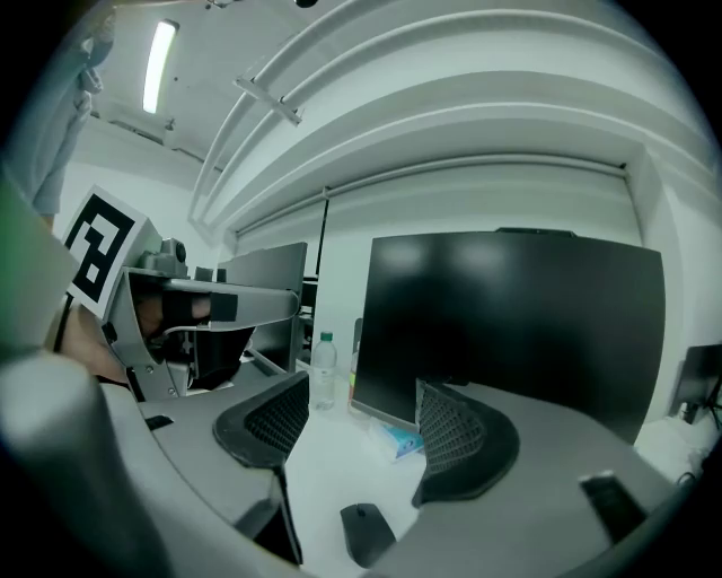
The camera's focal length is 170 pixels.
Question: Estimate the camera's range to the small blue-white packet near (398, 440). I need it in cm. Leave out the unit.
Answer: 23.7

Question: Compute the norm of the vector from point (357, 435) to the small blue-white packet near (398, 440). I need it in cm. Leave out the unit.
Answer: 11.5

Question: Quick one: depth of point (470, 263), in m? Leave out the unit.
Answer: 0.206

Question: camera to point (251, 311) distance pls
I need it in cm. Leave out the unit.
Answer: 10.4

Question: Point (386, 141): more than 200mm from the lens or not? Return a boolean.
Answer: True

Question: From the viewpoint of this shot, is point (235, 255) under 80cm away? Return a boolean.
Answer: False

